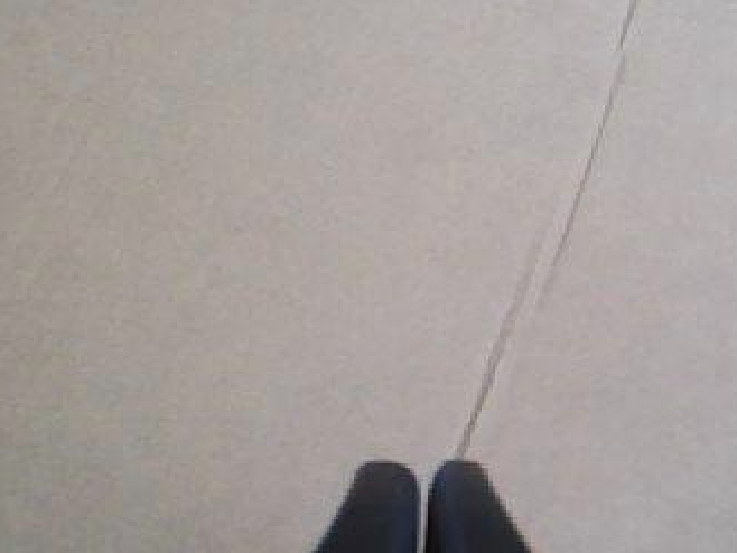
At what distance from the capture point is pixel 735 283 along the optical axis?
0.951 ft

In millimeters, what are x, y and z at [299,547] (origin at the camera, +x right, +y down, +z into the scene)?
(-17, 65, 268)

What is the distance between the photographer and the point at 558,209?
0.302 metres

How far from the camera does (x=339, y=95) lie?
321 mm

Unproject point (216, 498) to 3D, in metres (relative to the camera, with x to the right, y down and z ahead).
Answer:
(-0.037, 0.054, 0.274)

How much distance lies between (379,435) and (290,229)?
63 mm

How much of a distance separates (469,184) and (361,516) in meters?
0.210

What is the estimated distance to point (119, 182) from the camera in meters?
0.312

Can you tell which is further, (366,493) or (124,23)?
(124,23)

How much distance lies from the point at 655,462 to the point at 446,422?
0.052m

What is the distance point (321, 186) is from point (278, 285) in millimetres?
32

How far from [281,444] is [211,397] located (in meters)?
0.022

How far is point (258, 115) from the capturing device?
0.320m

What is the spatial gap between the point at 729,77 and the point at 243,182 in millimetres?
143

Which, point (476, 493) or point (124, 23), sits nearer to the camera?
point (476, 493)

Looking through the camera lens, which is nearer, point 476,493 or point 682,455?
point 476,493

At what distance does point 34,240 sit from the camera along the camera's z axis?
1.004 feet

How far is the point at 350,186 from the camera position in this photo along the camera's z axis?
1.010ft

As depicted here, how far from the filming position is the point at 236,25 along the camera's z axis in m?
0.333

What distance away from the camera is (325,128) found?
1.038 ft

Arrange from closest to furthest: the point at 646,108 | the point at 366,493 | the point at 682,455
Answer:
the point at 366,493
the point at 682,455
the point at 646,108

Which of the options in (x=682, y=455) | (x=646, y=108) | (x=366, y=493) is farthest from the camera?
(x=646, y=108)

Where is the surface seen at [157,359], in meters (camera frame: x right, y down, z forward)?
(-0.054, 0.021, 0.290)
